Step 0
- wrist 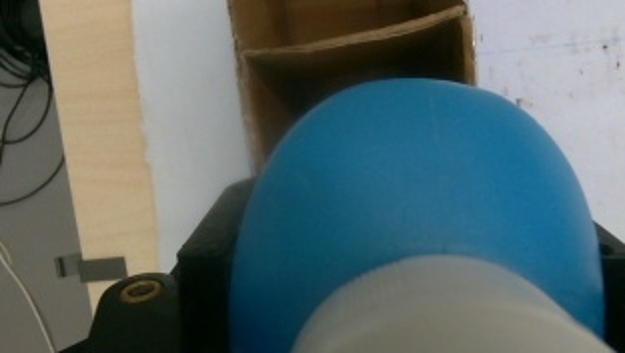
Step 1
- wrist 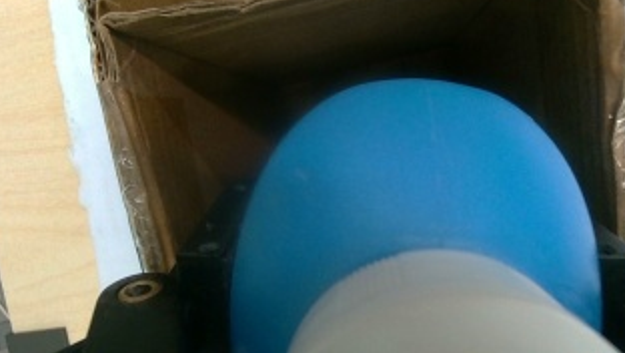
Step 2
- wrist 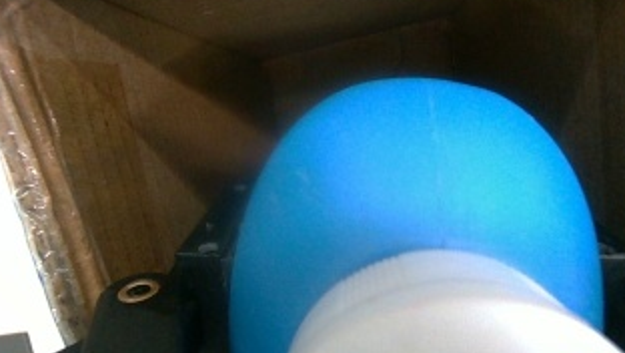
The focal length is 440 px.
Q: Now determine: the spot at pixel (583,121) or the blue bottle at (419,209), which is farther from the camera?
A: The spot at pixel (583,121).
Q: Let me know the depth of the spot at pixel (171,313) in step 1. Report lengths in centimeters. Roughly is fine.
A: Approx. 7 centimeters.
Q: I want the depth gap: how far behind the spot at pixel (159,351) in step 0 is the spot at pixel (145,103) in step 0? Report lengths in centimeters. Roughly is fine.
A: Approx. 31 centimeters.
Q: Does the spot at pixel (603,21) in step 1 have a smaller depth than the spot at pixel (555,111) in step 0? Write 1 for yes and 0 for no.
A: 1
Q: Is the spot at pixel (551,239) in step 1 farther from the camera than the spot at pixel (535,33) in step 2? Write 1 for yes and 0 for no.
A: 0
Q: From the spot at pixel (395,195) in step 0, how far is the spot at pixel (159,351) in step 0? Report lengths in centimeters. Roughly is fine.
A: Approx. 4 centimeters.
